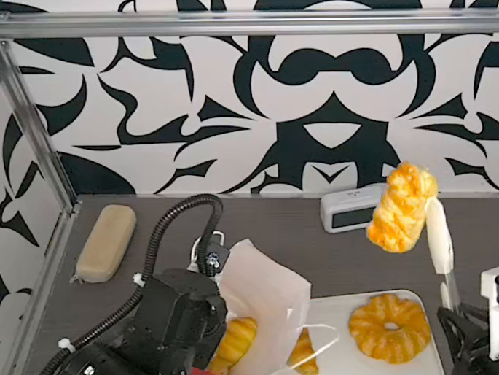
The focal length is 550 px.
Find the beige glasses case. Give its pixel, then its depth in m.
(111, 231), 1.118 m
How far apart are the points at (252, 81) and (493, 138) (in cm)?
51.2
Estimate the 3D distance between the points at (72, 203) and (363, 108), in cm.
68.7
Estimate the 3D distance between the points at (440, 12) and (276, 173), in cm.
47.0
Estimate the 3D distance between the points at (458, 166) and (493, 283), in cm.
72.1
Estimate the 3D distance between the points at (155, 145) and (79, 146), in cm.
16.8
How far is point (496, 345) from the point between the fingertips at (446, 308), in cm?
11.1
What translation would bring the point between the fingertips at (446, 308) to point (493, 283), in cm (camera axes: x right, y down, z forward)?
1.8, -3.6, -11.4
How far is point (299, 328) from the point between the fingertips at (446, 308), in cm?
20.4
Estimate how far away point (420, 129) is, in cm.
115.2
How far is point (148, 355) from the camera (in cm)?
51.4
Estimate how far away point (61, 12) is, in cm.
95.0
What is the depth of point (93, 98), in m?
1.073
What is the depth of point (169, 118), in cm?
111.5
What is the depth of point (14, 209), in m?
1.075
